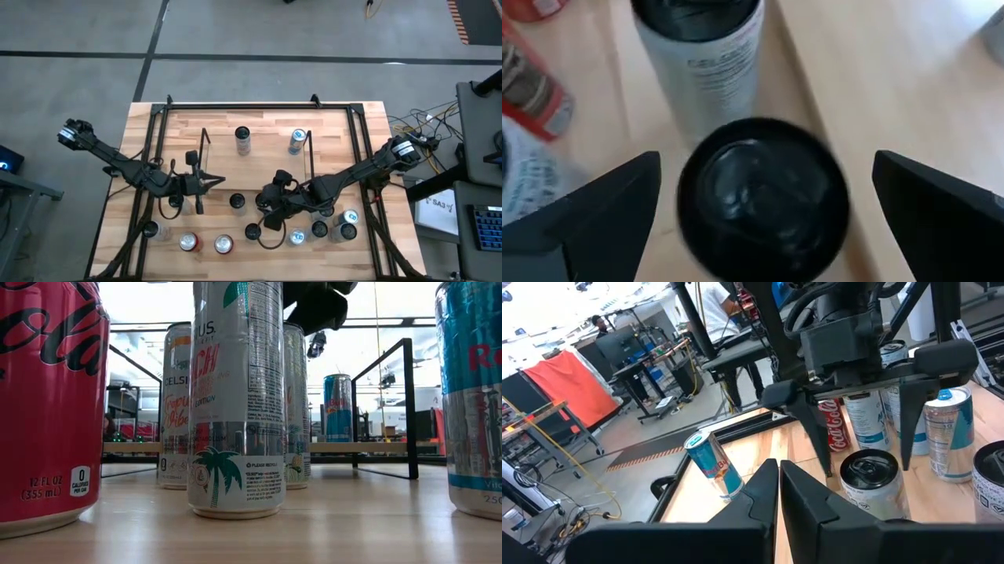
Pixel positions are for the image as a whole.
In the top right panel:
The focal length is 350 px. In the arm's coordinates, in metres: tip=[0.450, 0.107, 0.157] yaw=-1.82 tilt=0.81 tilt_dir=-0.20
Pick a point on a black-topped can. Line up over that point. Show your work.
Black-topped can: pixel (764, 200)
Spot straight below the gripper: (775, 171)
Offset right in the image: about -0.004 m
Offset up in the image: about -0.009 m
Image right, in the arm's axes = (cos(yaw), sin(yaw)) = (cos(-1.82), sin(-1.82)) = (-0.247, -0.969)
Image up, in the arm's axes = (-sin(yaw), cos(yaw)) = (0.969, -0.247)
Move = offset right * image right + offset up * image up = -0.004 * (-0.247, -0.969) + (-0.009) * (0.969, -0.247) = (-0.008, 0.006) m
Goal = tip + move = (0.450, 0.107) + (-0.008, 0.006) = (0.442, 0.113) m
Distance to move = sqrt((-0.008)^2 + 0.006^2) = 0.010 m
Lined up before moving (within 0.02 m)? 0.010 < 0.02, so yes
